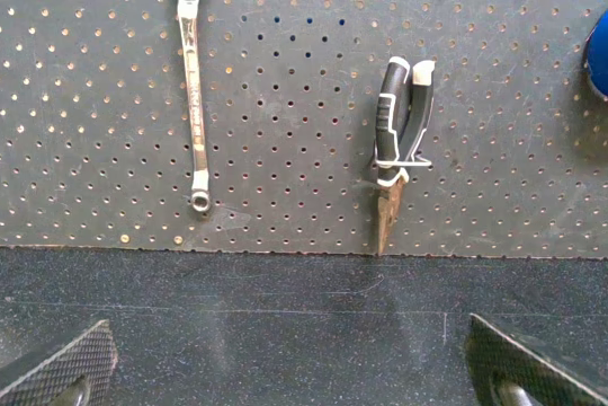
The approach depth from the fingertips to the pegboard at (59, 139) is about 9 in.
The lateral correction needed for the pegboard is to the left.
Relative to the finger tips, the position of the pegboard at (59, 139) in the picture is higher.
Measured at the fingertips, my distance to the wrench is 10 in.
